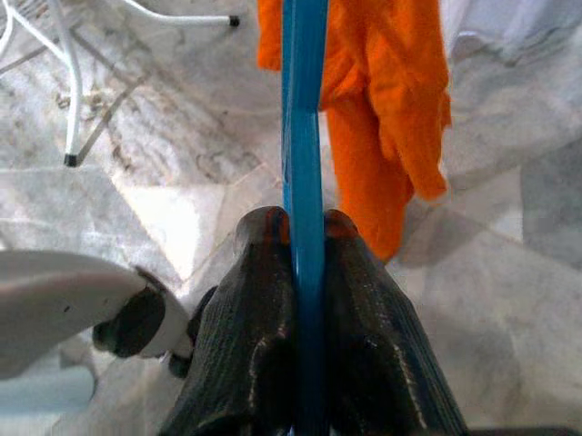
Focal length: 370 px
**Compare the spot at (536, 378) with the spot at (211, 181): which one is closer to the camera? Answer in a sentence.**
Between the spot at (211, 181) and the spot at (536, 378), the nearer to the camera turns out to be the spot at (536, 378).

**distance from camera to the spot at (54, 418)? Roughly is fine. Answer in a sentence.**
Relative to the camera, the spot at (54, 418) sits at a depth of 71 centimeters.

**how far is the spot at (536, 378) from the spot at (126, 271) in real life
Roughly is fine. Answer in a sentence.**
From the spot at (126, 271) to the spot at (536, 378) it is 67 centimeters.

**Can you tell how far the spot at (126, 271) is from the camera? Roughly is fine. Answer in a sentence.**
From the lens, the spot at (126, 271) is about 39 centimeters away.

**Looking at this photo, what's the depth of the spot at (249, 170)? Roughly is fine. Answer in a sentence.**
The camera depth at the spot at (249, 170) is 83 centimeters.

